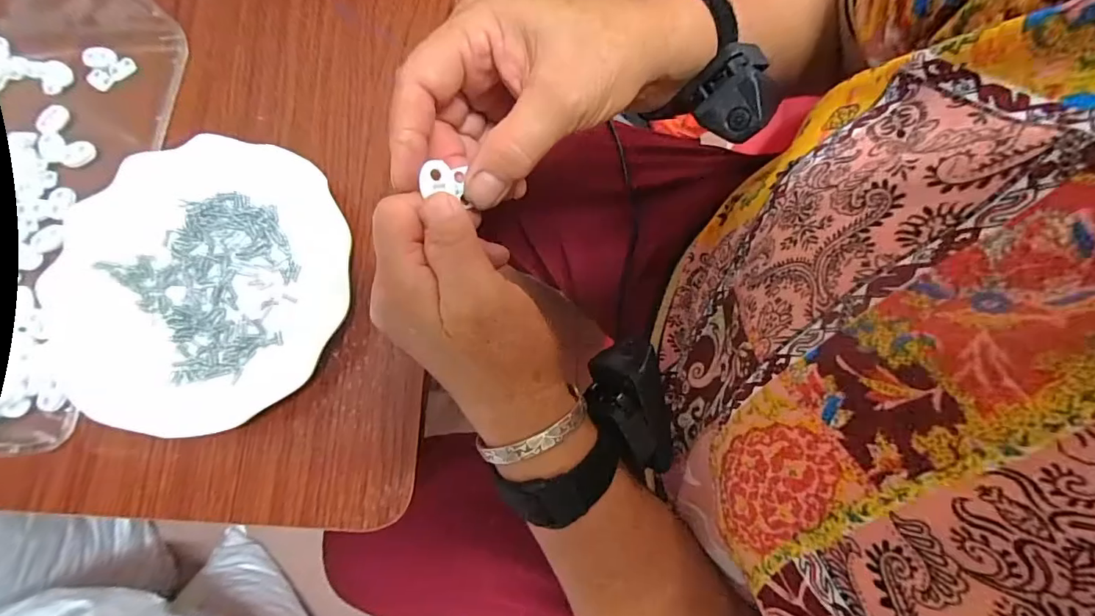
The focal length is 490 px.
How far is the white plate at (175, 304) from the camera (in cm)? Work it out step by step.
Edge pixels: (36, 286), (349, 286)
True size ≈ 19.6 cm
Size in the image = 349 - 36 = 313 px
Distance = focal length × true size / size in the image = 490 × 19.6 / 313 = 30.7 cm
